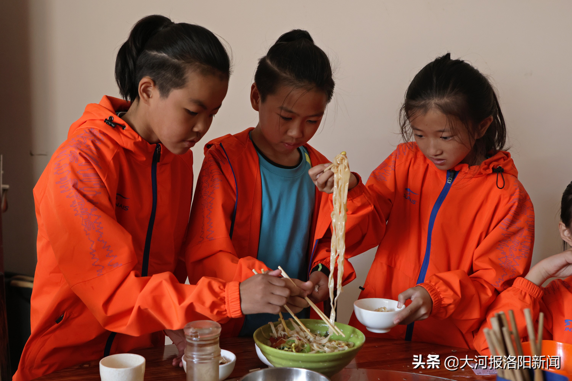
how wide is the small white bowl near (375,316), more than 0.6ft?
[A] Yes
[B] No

[B]

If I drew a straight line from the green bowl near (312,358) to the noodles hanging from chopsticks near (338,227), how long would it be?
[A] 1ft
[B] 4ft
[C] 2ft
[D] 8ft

[A]

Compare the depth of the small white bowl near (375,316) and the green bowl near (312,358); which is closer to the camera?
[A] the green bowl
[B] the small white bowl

[A]

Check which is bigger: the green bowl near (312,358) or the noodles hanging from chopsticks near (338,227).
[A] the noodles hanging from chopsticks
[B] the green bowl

[A]

